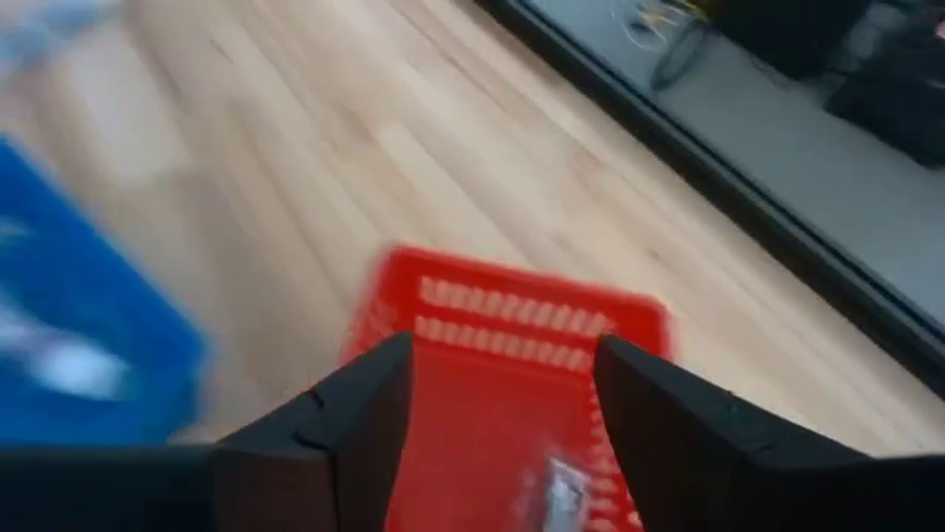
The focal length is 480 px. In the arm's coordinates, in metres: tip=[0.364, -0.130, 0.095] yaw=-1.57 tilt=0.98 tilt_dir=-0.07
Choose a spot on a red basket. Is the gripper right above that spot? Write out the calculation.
Red basket: at (516, 296)
Where the gripper would land: (469, 461)
Error right in the image ≈ 0.014 m
Error up in the image ≈ 0.051 m
Image right, in the arm's axes = (cos(yaw), sin(yaw)) = (cos(-1.57), sin(-1.57)) = (0.001, -1.000)
Image up, in the arm's axes = (-sin(yaw), cos(yaw)) = (1.000, 0.001)
Move = error right · image right + error up · image up = 0.014 · (0.001, -1.000) + 0.051 · (1.000, 0.001) = (0.051, -0.014) m
Target = tip + move = (0.364, -0.130) + (0.051, -0.014) = (0.415, -0.144) m
Distance to move = √(0.051² + (-0.014)²) = 0.053 m
Lined up (within 0.02 m)? 0.053 ≥ 0.02, so no
